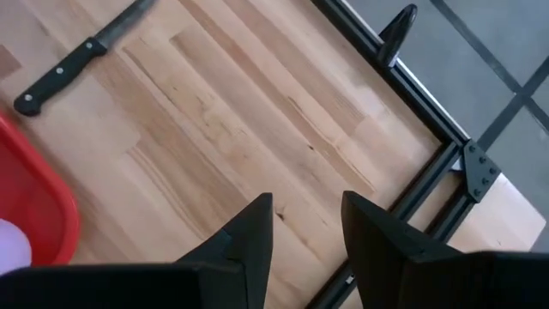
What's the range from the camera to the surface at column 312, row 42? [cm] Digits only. 36.4
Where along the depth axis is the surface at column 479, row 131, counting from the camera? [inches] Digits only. 57.1
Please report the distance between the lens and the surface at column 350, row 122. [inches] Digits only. 14.0
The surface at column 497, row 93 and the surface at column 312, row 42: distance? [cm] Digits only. 164.9
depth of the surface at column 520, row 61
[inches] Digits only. 63.2
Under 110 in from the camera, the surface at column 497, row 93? yes
